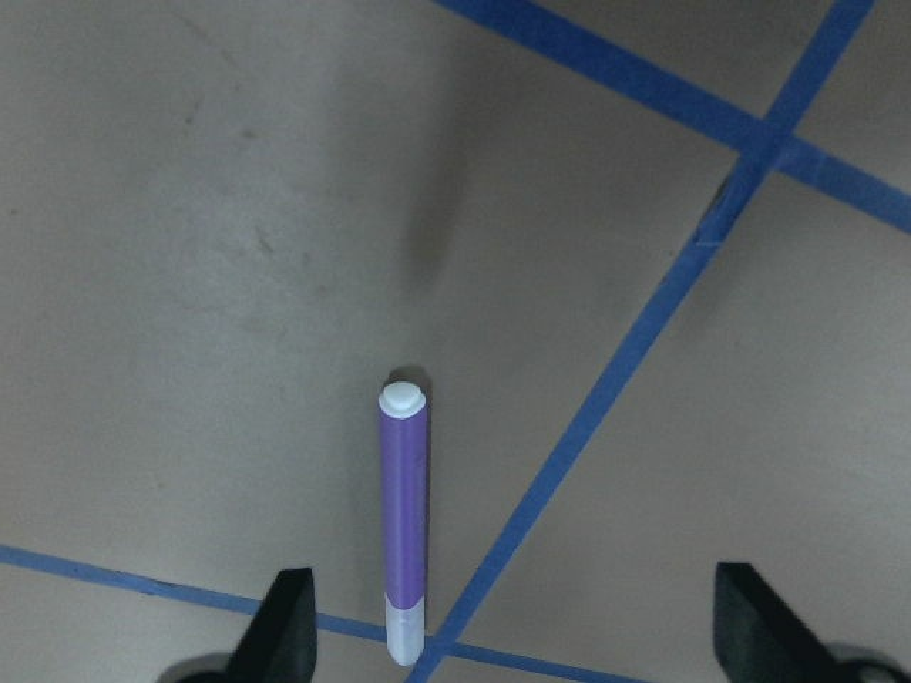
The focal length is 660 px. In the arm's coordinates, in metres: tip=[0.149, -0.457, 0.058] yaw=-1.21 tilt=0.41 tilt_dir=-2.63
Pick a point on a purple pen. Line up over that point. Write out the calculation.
Purple pen: at (403, 404)
Spot straight below the gripper: (480, 403)
Offset right in the picture ≈ -0.026 m
Offset up in the picture ≈ 0.009 m
Picture right, in the arm's axes = (cos(yaw), sin(yaw)) = (cos(-1.21), sin(-1.21)) = (0.353, -0.936)
Picture up, in the arm's axes = (-sin(yaw), cos(yaw)) = (0.936, 0.353)
Move = offset right × picture right + offset up × picture up = -0.026 × (0.353, -0.936) + 0.009 × (0.936, 0.353) = (-0.001, 0.028) m
Target = tip + move = (0.149, -0.457) + (-0.001, 0.028) = (0.148, -0.429) m
Distance to move = √((-0.001)² + 0.028²) = 0.028 m
Lined up before the move (within 0.02 m)? 0.028 ≥ 0.02, so no
